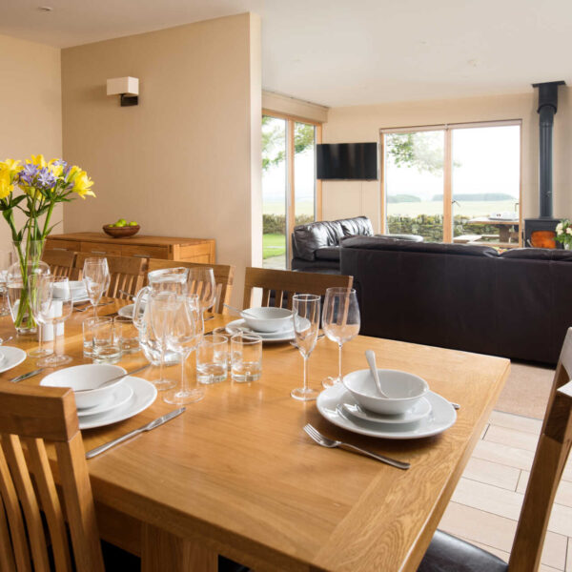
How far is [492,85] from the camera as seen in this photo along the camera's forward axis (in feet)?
23.6

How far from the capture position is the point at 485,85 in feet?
23.6

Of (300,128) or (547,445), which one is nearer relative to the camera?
(547,445)

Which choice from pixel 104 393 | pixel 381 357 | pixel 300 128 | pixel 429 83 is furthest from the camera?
pixel 300 128

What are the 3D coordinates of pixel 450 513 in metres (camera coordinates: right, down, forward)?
(0.60, 0.82, 1.96)

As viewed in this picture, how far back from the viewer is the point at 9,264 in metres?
1.78

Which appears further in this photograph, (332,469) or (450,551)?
(450,551)

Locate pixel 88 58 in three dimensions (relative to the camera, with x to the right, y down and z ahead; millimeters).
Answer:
(-1820, -2092, 4980)

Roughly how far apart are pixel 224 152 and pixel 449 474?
3831 millimetres

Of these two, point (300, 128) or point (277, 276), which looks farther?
point (300, 128)

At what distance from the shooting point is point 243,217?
14.2ft

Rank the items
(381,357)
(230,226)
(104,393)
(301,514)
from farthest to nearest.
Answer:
1. (230,226)
2. (381,357)
3. (104,393)
4. (301,514)

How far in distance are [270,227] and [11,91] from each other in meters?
3.99

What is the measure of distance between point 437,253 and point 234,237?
160 cm

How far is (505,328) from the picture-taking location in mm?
3648

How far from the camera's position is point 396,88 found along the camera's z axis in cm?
728

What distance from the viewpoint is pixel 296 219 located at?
842 centimetres

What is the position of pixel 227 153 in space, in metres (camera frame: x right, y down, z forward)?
(-0.47, -1.06, 4.35)

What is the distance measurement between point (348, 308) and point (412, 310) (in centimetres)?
287

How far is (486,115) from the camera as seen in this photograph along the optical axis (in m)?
7.91

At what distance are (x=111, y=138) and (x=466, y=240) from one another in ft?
18.1

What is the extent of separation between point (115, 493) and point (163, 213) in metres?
4.12

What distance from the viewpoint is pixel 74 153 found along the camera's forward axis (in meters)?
5.19
